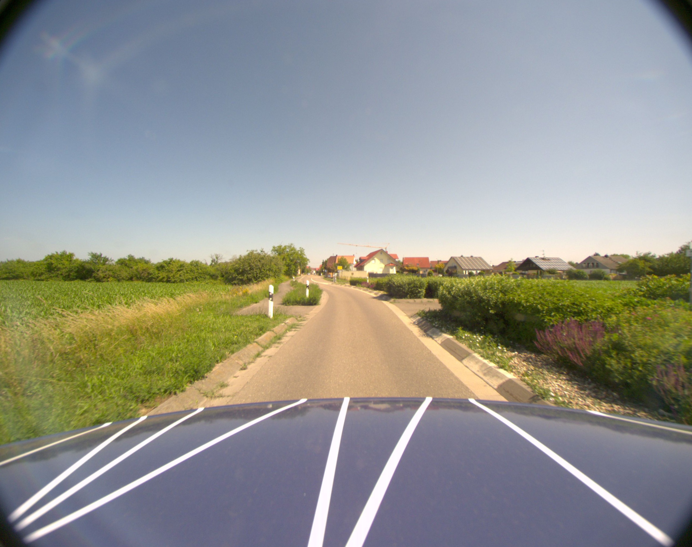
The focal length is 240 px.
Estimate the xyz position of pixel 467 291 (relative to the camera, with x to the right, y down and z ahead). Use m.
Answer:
(2.86, 0.35, 5.77)

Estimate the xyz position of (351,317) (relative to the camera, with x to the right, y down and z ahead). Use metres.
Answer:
(0.15, 1.57, 9.29)

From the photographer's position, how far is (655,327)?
11.8 ft

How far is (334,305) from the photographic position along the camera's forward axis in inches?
504

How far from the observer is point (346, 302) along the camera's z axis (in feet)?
46.7

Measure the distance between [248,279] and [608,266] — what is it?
10544 cm

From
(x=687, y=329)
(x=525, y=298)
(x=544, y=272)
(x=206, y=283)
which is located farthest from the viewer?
(x=544, y=272)

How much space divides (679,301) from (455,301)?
1369 centimetres

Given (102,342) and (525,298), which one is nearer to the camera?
(102,342)

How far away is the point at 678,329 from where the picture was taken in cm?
354

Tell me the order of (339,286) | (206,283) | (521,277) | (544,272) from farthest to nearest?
(544,272) → (521,277) → (206,283) → (339,286)

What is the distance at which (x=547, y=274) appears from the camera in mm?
72173

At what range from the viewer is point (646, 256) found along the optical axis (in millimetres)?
69092

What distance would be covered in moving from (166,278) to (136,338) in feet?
175

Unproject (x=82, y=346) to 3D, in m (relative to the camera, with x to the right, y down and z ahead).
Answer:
(-4.85, 1.28, 4.46)

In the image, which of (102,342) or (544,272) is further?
(544,272)

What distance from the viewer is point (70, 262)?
184ft

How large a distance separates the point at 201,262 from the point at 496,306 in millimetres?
57426

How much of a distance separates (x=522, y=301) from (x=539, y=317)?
89 centimetres

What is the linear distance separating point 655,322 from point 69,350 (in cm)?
957

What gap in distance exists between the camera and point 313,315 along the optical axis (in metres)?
10.0

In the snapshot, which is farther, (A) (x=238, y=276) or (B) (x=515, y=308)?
(A) (x=238, y=276)

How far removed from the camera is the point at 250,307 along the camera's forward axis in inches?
507
